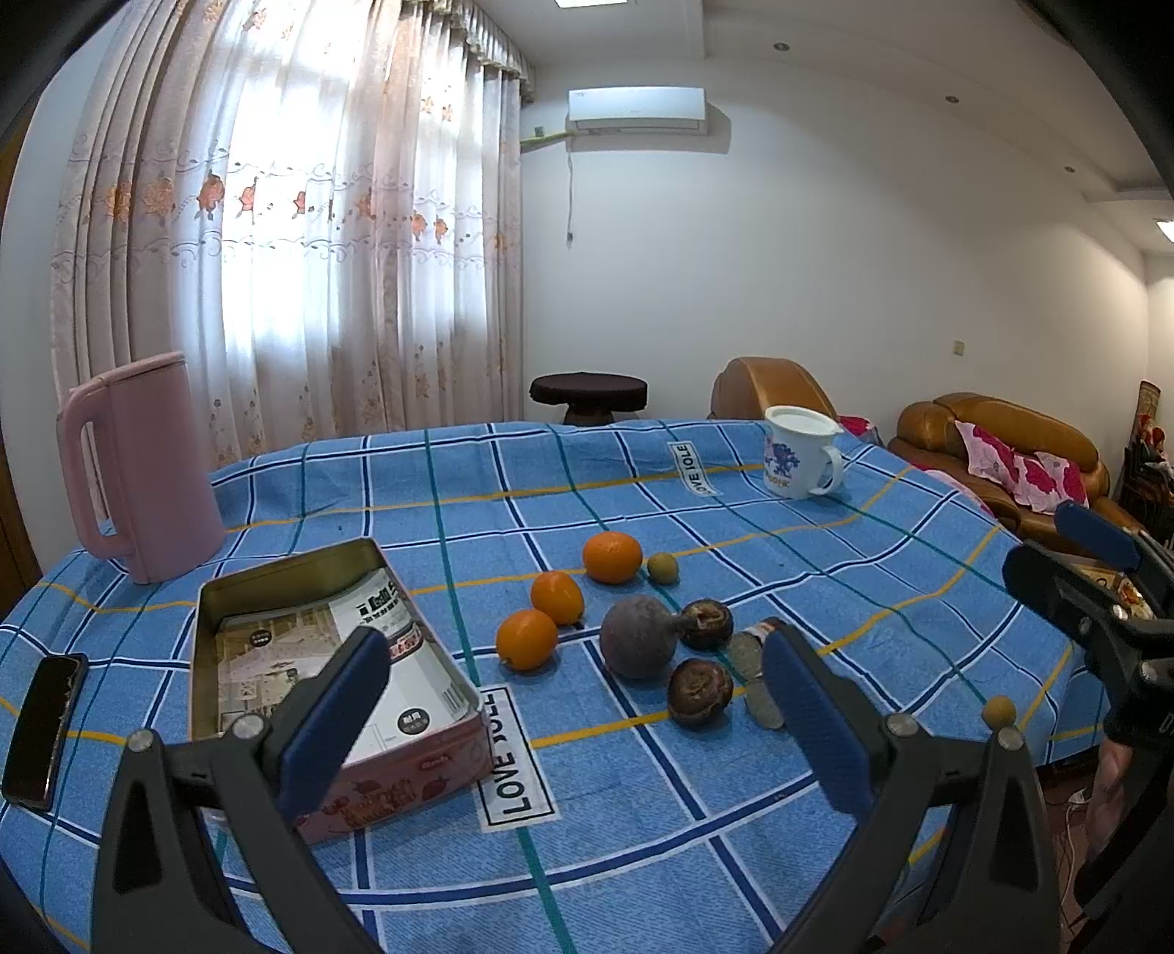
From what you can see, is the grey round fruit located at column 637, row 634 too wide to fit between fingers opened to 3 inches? Nope
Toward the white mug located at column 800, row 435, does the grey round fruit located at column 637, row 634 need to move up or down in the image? up
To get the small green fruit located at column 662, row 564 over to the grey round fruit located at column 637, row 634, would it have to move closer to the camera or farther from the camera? closer
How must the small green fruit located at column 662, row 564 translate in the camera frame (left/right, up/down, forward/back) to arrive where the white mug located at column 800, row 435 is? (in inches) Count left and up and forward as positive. (-7.8, 5.1, 5.0)
